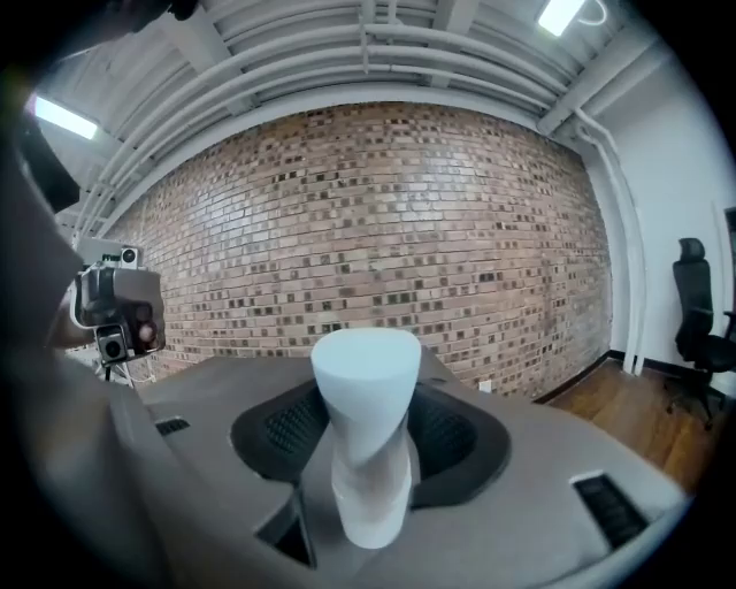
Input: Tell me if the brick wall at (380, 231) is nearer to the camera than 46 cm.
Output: Nope
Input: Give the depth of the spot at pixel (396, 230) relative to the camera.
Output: 86.6 cm
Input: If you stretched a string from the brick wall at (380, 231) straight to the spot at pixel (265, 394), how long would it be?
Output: 84.9 cm
